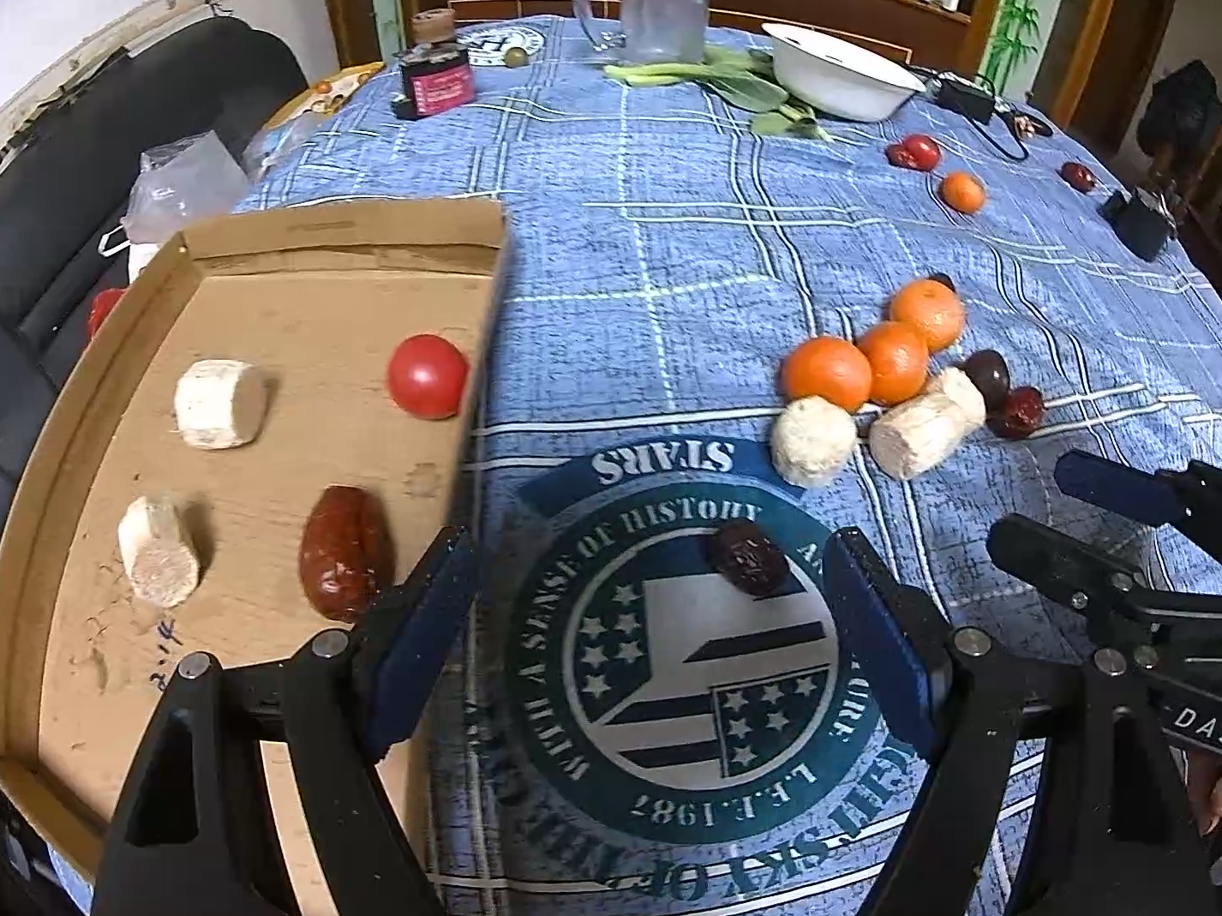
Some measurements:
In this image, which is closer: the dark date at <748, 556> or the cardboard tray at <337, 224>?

the dark date

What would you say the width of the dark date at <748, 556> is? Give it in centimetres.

1.8 centimetres

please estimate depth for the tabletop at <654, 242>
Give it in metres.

0.236 metres

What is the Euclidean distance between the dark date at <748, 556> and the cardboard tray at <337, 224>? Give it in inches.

9.0 inches

